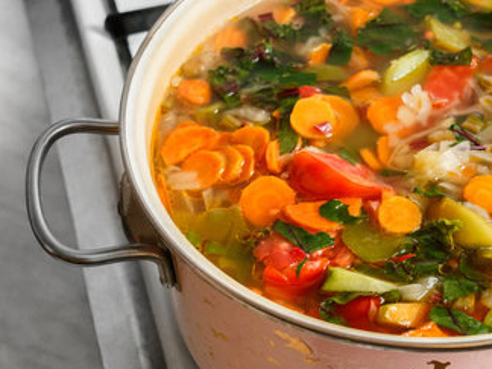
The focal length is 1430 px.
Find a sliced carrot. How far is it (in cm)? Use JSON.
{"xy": [187, 141], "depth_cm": 62.6}
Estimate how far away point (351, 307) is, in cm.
56.4
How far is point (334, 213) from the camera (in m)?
0.593
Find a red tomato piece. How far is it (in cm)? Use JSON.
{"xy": [331, 176], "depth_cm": 60.1}
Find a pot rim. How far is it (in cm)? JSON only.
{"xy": [430, 343], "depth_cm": 49.9}
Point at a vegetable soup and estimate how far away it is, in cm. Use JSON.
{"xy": [422, 152], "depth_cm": 61.6}
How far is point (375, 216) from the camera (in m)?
0.595
